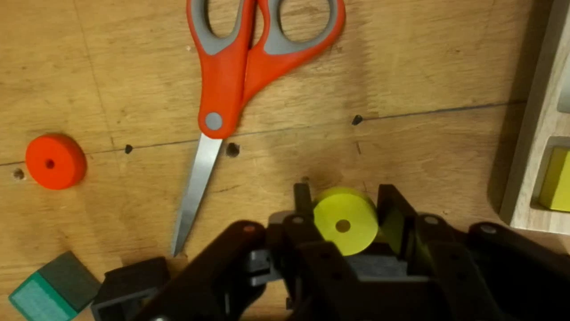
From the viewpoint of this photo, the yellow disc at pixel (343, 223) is 16.2 cm away.
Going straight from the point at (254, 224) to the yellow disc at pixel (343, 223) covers 5.8 cm.
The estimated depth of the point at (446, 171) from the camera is 18.8 cm.
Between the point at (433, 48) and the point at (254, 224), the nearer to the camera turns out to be the point at (254, 224).
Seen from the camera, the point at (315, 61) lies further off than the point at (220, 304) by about 9.1 cm.
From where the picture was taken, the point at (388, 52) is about 17.6 cm away.
